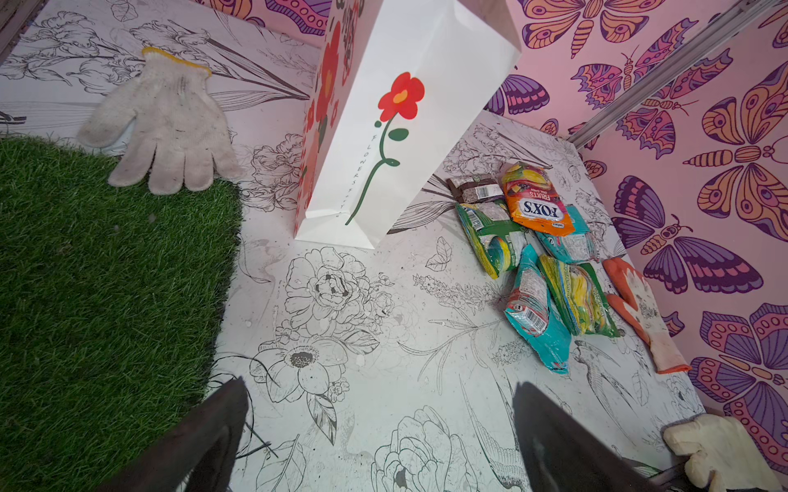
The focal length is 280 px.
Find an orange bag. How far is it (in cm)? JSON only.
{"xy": [537, 209], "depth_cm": 52.3}
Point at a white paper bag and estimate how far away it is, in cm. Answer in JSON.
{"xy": [417, 60], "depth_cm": 19.0}
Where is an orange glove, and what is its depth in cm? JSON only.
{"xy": [636, 308], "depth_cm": 56.0}
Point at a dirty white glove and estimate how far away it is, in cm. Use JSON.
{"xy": [182, 134], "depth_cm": 33.9}
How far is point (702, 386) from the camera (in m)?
0.594
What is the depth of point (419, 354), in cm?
35.1
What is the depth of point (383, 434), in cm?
29.7
